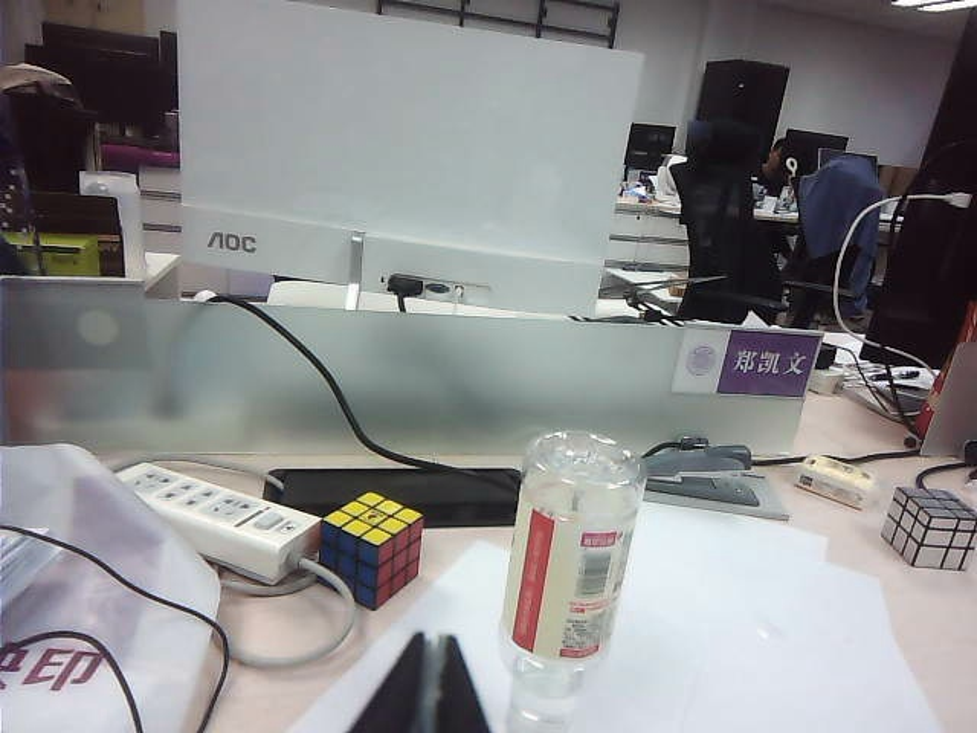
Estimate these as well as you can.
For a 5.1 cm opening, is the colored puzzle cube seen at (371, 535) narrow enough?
No.

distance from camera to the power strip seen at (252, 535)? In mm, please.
Depth: 527 mm.

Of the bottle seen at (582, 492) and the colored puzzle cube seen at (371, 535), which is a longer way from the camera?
The colored puzzle cube, I'd say.

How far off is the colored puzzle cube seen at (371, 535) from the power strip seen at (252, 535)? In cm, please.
Somewhere around 9.1 cm.

